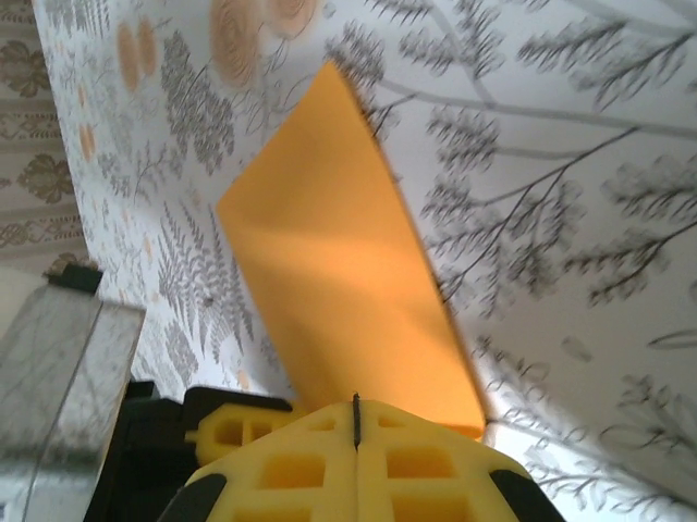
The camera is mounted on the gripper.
For the orange paper sheet at (332, 295) and the spot at (624, 474), whose distance to the camera is larger? orange paper sheet at (332, 295)
Which is nearest the camera out of the spot at (370, 468) and the spot at (231, 67)? spot at (370, 468)
Less than 40 mm between the lens and the spot at (647, 363)? (Y/N) N.
Range to the spot at (374, 271)? Measure in mm. A rough figure will do. Digits only. 124
Distance of the orange paper sheet at (332, 295) relative to the spot at (231, 67)? Measure in mm. A rough figure will do. Digits only. 99
What's the distance to the spot at (625, 131) from the camera position? Measure in mm. A rough figure will do. Digits only. 69
